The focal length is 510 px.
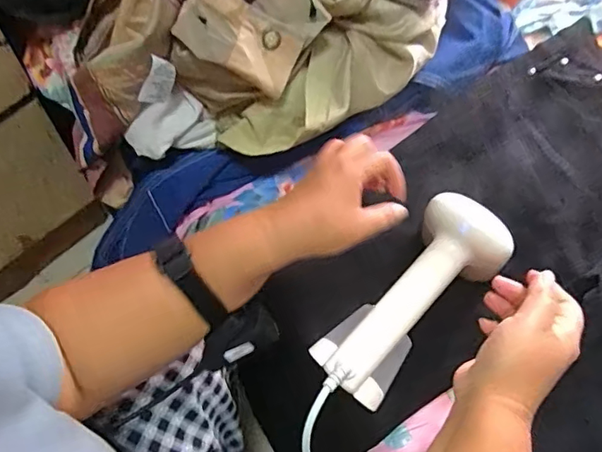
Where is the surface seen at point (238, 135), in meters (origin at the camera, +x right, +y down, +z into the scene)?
(-0.071, -0.103, 0.587)

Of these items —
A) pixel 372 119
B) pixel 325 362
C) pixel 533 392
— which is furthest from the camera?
pixel 372 119

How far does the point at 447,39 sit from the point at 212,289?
0.427 meters

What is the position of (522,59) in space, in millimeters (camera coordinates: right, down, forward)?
(289, -217, 668)

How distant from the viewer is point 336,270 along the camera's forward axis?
0.892 metres

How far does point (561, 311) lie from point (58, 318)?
1.288ft

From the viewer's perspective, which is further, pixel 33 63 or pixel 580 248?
pixel 33 63

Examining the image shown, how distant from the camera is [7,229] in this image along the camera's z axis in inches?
38.63

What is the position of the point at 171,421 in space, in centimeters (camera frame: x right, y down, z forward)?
(-12.8, 19.4, 50.7)

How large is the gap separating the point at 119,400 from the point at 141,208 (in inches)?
10.22

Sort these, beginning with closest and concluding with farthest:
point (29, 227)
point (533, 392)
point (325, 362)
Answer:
point (533, 392), point (325, 362), point (29, 227)

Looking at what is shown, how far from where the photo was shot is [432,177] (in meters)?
0.603

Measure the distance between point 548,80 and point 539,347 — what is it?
429mm

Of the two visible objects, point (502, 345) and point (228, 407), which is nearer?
point (502, 345)

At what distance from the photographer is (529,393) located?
350 millimetres

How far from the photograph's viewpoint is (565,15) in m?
0.728

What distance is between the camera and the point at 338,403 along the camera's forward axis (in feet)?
2.609

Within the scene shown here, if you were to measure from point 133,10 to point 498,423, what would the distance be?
0.510 m

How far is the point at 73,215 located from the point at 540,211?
33.61 inches

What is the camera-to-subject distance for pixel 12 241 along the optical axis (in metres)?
0.998

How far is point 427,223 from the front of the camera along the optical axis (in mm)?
521

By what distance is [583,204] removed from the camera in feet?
1.920

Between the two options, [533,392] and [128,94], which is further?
[128,94]
